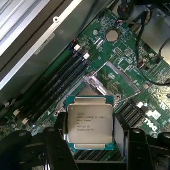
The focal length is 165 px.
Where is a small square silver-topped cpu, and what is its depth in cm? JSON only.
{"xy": [90, 123], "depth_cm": 14.2}
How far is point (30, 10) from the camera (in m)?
0.307
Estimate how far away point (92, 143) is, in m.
0.141
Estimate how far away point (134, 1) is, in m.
0.276
